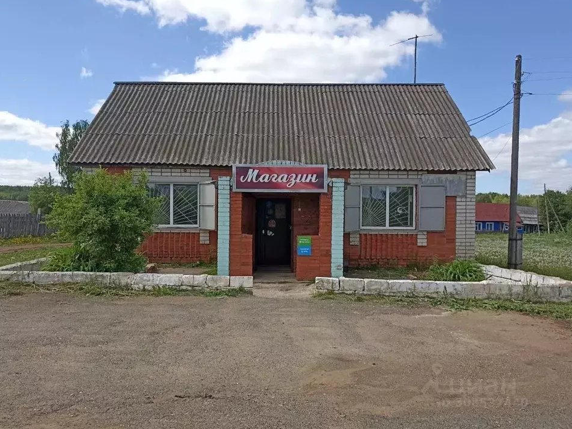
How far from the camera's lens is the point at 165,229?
40.4ft

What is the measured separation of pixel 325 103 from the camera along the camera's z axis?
15305 millimetres

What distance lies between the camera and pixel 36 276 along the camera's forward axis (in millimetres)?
8539

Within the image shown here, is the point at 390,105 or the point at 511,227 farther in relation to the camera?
the point at 390,105

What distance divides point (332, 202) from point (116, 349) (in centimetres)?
584

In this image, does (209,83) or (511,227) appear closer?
(511,227)

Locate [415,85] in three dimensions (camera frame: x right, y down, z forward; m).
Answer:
(4.49, -4.49, 16.36)

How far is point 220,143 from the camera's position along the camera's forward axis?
12.9 metres

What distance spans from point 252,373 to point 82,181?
6109mm

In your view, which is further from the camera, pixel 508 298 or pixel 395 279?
pixel 395 279

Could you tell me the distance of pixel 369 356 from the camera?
5.17m

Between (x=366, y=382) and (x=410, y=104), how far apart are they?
1238 centimetres

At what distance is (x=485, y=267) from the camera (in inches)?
421

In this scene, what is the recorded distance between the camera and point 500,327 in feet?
21.3

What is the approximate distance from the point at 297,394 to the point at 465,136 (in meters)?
11.4

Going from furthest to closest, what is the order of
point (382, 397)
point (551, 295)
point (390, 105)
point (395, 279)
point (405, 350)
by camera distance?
1. point (390, 105)
2. point (395, 279)
3. point (551, 295)
4. point (405, 350)
5. point (382, 397)

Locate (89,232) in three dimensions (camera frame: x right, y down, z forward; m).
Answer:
(-3.68, 0.34, 8.68)

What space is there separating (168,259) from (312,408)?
29.9 ft

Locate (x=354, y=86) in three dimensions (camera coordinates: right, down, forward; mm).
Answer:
(2411, -4488, 16468)

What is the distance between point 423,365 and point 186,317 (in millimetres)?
3343

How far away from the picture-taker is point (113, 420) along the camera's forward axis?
350 centimetres

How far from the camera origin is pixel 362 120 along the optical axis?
14263 millimetres

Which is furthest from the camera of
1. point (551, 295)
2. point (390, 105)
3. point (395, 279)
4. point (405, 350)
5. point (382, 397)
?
point (390, 105)
